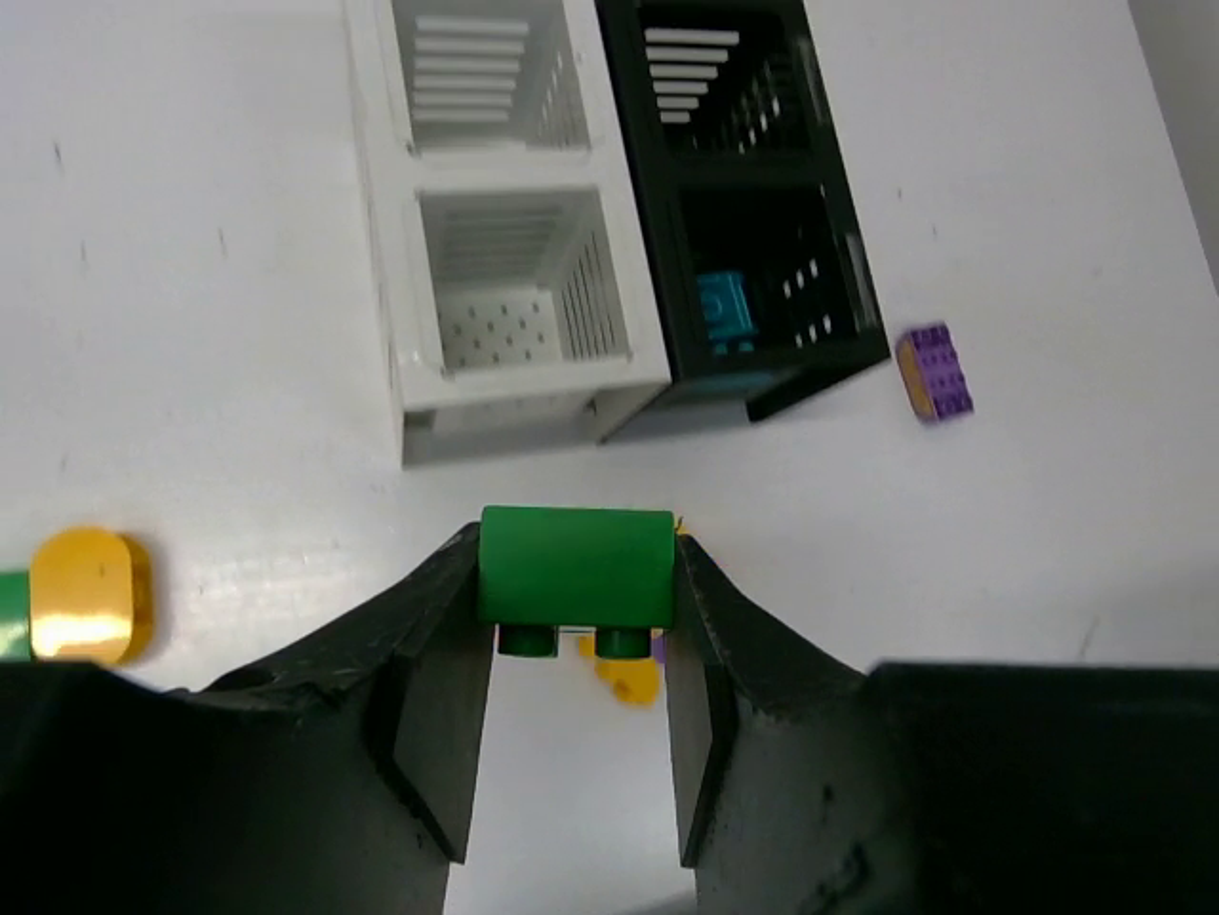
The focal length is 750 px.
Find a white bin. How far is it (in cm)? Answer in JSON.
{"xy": [509, 262], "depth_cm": 36.8}
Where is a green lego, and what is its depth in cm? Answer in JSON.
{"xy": [557, 567], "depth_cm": 12.7}
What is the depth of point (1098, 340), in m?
0.558
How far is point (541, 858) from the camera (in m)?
0.378
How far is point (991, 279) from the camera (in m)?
0.538
